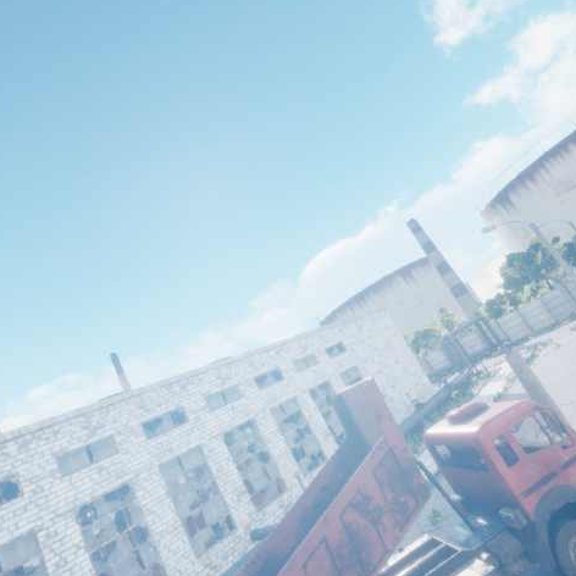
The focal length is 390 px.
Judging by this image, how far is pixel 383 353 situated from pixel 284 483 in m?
19.3

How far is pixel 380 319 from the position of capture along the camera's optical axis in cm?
4365

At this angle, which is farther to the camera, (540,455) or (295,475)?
(295,475)

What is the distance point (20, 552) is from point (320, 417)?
229 ft

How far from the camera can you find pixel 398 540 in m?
7.70

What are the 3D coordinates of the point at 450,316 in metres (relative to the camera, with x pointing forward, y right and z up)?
(59.97, 24.29, -4.64)

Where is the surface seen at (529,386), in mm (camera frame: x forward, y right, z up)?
(10711, 6427, -2693)

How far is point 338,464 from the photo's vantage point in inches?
429

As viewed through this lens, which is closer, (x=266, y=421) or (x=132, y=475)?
(x=132, y=475)

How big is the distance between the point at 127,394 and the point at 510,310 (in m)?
53.6

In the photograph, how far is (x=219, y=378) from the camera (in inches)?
1033

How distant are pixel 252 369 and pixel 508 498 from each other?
69.8 ft

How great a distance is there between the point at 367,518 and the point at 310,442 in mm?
32290

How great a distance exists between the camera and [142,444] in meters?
20.7

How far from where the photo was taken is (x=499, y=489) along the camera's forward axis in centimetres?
880

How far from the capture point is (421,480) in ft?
26.8

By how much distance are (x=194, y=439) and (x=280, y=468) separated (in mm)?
6352

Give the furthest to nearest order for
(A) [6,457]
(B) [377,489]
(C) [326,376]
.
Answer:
(C) [326,376]
(A) [6,457]
(B) [377,489]

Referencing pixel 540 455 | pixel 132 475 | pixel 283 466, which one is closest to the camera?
pixel 540 455

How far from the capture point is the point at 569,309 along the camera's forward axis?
161 feet

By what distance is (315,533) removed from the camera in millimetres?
7544

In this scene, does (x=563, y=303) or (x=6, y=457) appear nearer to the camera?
(x=6, y=457)

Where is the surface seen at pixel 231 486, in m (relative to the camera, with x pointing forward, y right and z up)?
(22.52, -3.42, -11.93)
